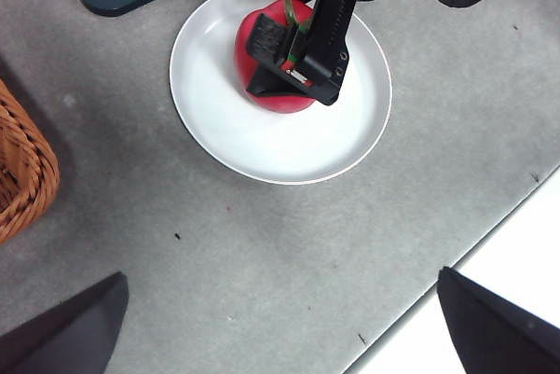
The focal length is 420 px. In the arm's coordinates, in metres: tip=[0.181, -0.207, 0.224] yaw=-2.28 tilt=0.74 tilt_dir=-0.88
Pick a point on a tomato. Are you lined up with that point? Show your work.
Tomato: pixel (293, 103)
Spot straight below the gripper: (244, 320)
Offset right in the image ≈ 0.030 m
Offset up in the image ≈ 0.162 m
Image right, in the arm's axes = (cos(yaw), sin(yaw)) = (cos(-2.28), sin(-2.28)) = (-0.651, -0.759)
Image up, in the arm's axes = (-sin(yaw), cos(yaw)) = (0.759, -0.651)
Move = offset right · image right + offset up · image up = 0.030 · (-0.651, -0.759) + 0.162 · (0.759, -0.651) = (0.103, -0.128) m
New position = tip + move = (0.181, -0.207) + (0.103, -0.128) = (0.284, -0.335) m
Length of the move = √(0.103² + (-0.128)²) = 0.164 m
Lined up (within 0.02 m)? 0.164 ≥ 0.02, so no
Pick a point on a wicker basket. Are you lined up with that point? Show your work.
Wicker basket: pixel (20, 176)
Spot straight below the gripper: (244, 320)
Offset right in the image ≈ -0.156 m
Offset up in the image ≈ 0.089 m
Image right, in the arm's axes = (cos(yaw), sin(yaw)) = (cos(-2.28), sin(-2.28)) = (-0.651, -0.759)
Image up, in the arm's axes = (-sin(yaw), cos(yaw)) = (0.759, -0.651)
Move = offset right · image right + offset up · image up = -0.156 · (-0.651, -0.759) + 0.089 · (0.759, -0.651) = (0.169, 0.060) m
New position = tip + move = (0.181, -0.207) + (0.169, 0.060) = (0.350, -0.147) m
Length of the move = √(0.169² + 0.060²) = 0.179 m
Lined up (within 0.02 m)? 0.179 ≥ 0.02, so no
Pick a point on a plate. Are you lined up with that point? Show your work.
Plate: pixel (309, 145)
Spot straight below the gripper: (244, 320)
Offset right in the image ≈ 0.050 m
Offset up in the image ≈ 0.140 m
Image right, in the arm's axes = (cos(yaw), sin(yaw)) = (cos(-2.28), sin(-2.28)) = (-0.651, -0.759)
Image up, in the arm's axes = (-sin(yaw), cos(yaw)) = (0.759, -0.651)
Move = offset right · image right + offset up · image up = 0.050 · (-0.651, -0.759) + 0.140 · (0.759, -0.651) = (0.074, -0.129) m
New position = tip + move = (0.181, -0.207) + (0.074, -0.129) = (0.255, -0.336) m
Length of the move = √(0.074² + (-0.129)²) = 0.149 m
Lined up (within 0.02 m)? 0.149 ≥ 0.02, so no
